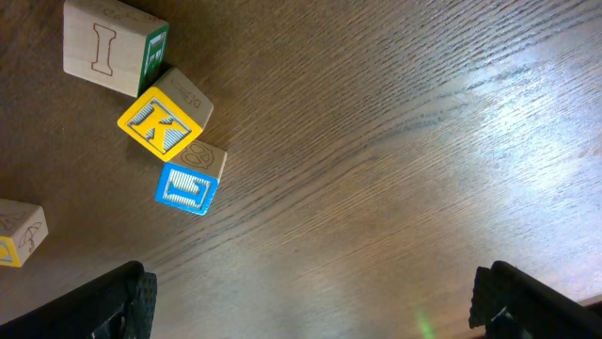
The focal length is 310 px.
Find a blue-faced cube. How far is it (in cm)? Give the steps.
Location: (189, 182)
Opposite edges: (180, 208), (202, 142)
Size in the image = √((202 - 180)² + (208 - 142)²) = 70 px
Actual size ≈ 4.1 cm
Depth = focal length · actual size / size in the image = 310 · 4.1 / 70 = 18.2 cm
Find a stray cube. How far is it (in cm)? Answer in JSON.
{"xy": [114, 36], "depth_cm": 12.2}
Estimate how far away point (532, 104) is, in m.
0.183
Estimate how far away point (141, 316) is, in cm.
8.7
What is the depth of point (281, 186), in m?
0.211
